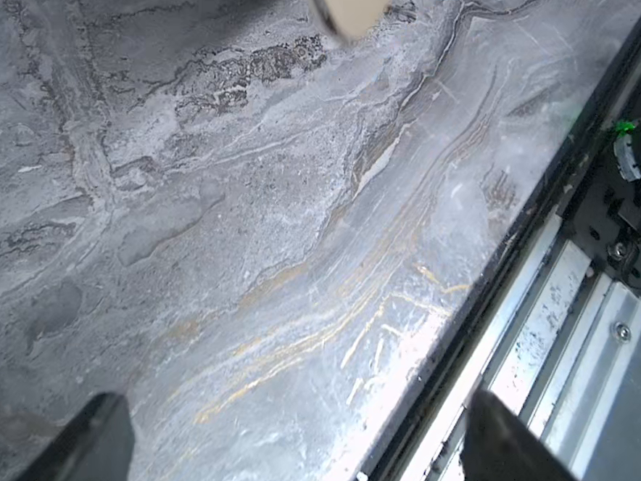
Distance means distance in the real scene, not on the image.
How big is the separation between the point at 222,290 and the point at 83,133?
12.1 cm

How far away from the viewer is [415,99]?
35.4cm

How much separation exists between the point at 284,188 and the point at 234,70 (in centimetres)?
8.5

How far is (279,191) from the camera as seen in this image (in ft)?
1.01

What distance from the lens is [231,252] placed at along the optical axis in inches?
11.51

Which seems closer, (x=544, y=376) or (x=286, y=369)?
(x=286, y=369)

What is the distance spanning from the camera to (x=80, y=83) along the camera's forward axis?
286 mm

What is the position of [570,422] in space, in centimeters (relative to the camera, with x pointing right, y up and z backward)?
(15.2, -10.0, -33.0)

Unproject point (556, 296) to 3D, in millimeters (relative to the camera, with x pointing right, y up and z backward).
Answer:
(159, -32, -349)

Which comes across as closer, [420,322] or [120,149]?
[120,149]

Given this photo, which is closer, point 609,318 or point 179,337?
point 179,337

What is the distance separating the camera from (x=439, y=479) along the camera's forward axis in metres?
0.30

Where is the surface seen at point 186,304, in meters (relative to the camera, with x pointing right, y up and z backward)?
(-0.075, -0.031, -0.279)

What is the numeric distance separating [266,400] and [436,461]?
0.10 m

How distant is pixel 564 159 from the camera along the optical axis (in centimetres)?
38.1

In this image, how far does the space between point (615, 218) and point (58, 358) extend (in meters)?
0.37

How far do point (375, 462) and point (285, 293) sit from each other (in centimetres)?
9.7

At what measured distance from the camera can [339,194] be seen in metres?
0.32

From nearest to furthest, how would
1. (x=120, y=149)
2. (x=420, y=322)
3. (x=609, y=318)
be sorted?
(x=120, y=149), (x=420, y=322), (x=609, y=318)

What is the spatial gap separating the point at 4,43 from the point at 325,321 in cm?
25.2

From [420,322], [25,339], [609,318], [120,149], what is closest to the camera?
[25,339]

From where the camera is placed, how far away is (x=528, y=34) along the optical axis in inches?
15.87

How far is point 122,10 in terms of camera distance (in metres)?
0.30
